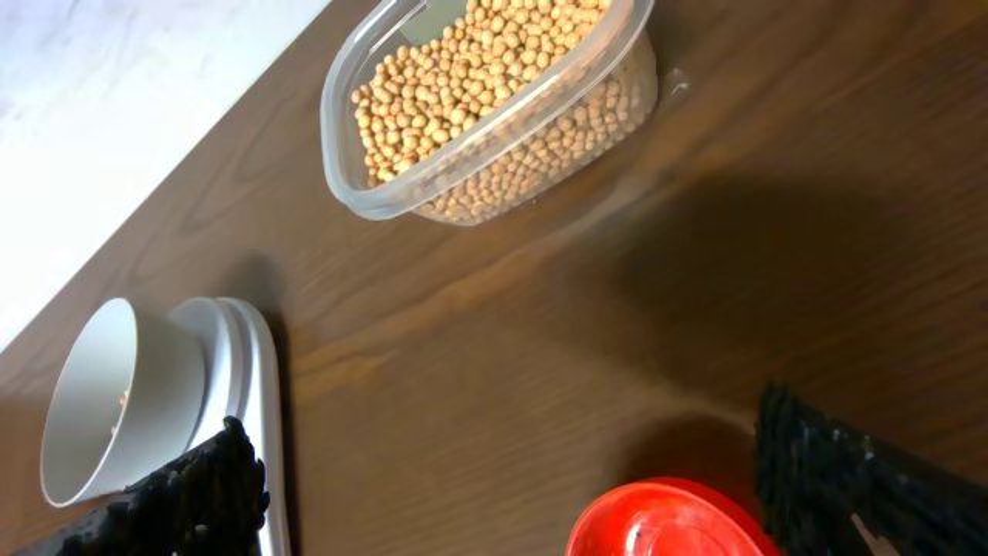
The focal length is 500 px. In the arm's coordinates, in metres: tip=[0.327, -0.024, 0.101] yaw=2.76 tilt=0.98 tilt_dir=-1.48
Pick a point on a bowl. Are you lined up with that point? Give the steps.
Bowl: at (125, 406)
Where the gripper would land if lowered straight down: (632, 473)
Gap right in the picture ≈ -0.253 m
Gap up in the picture ≈ 0.032 m
Picture right, in the arm's axes = (cos(yaw), sin(yaw)) = (cos(2.76), sin(2.76)) = (-0.928, 0.372)
Picture up, in the arm's axes = (-sin(yaw), cos(yaw)) = (-0.372, -0.928)
Move = gap right × picture right + gap up × picture up = -0.253 × (-0.928, 0.372) + 0.032 × (-0.372, -0.928) = (0.223, -0.124) m
New position = tip + move = (0.327, -0.024) + (0.223, -0.124) = (0.550, -0.148) m
Length of the move = √(0.223² + (-0.124)²) = 0.255 m
Lined up (within 0.02 m)? 0.255 ≥ 0.02, so no
